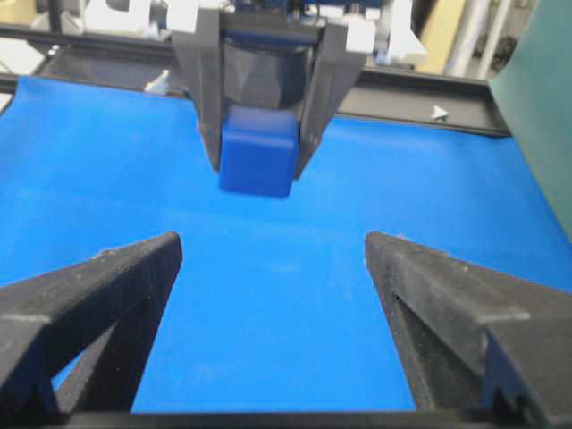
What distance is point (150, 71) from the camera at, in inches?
The depth is 33.5in.
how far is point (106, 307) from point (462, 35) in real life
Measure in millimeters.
Just about 2887mm.
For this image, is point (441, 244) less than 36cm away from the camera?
No.
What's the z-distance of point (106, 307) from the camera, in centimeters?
Looks like 11.1cm.
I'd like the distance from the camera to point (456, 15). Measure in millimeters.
Somewhere near 2624mm.
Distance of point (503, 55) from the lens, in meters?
About 2.912m from the camera.
